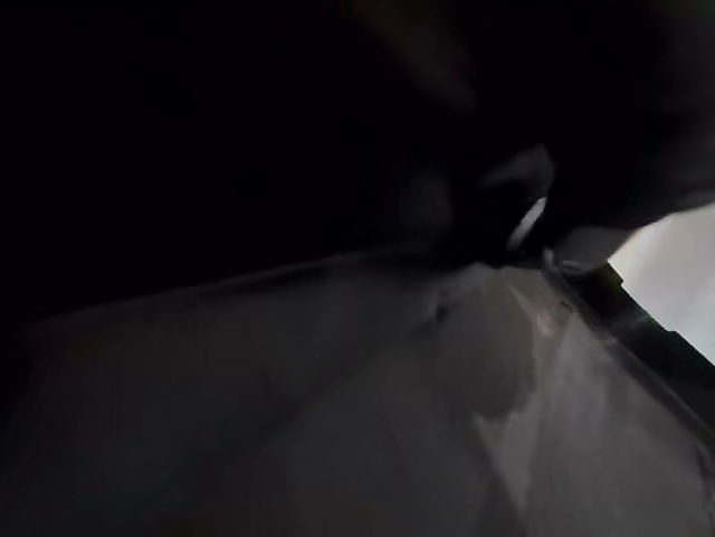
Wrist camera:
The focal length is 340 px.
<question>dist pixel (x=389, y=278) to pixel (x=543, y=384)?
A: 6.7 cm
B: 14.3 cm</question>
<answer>A</answer>
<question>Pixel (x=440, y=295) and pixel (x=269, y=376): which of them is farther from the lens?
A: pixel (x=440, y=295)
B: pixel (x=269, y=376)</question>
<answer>A</answer>
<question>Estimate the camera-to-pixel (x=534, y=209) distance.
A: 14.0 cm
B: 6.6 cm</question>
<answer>B</answer>
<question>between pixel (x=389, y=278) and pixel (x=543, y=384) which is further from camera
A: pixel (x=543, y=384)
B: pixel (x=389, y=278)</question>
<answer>A</answer>
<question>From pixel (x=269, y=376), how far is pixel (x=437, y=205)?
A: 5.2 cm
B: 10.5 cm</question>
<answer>A</answer>
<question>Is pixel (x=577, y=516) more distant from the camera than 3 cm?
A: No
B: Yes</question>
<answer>B</answer>
